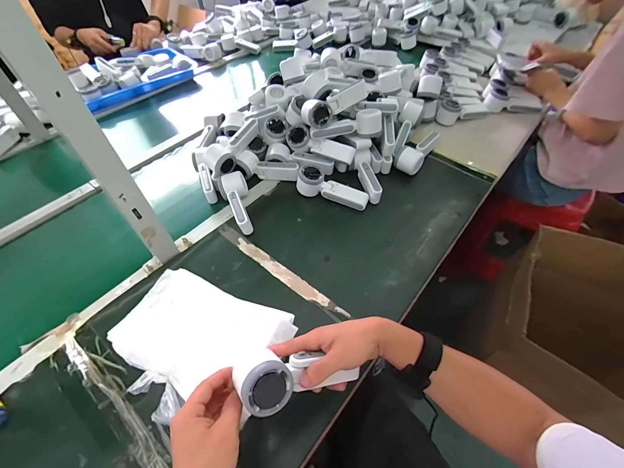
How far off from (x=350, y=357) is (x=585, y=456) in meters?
0.235

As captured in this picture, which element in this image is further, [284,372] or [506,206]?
[506,206]

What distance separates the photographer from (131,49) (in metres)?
1.247

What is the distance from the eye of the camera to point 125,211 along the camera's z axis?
1.550ft

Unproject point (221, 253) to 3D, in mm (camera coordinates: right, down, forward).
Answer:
(-183, 38, 610)

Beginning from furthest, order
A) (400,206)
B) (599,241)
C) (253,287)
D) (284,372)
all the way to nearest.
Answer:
(599,241), (400,206), (253,287), (284,372)

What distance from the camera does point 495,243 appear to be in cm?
157.7

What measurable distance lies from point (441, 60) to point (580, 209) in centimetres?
67.6

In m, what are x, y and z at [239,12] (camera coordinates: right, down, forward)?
(-0.323, -0.993, 1.355)

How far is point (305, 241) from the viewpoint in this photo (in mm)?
627

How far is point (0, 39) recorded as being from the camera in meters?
0.297

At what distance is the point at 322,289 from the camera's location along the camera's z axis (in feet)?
1.829

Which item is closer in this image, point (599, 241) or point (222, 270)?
point (222, 270)

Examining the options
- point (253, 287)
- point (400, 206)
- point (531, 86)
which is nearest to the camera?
point (253, 287)

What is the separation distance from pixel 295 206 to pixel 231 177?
0.158 m

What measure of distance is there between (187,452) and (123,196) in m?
0.356

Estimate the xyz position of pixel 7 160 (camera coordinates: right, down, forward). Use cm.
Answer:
(-87.9, -21.2, 87.1)

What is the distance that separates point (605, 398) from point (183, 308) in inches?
30.98

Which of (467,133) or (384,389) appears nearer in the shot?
(384,389)

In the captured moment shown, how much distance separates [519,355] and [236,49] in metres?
1.446

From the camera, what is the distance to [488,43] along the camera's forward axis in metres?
1.100

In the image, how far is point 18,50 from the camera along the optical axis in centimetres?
30.8

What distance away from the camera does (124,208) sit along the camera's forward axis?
1.536 feet
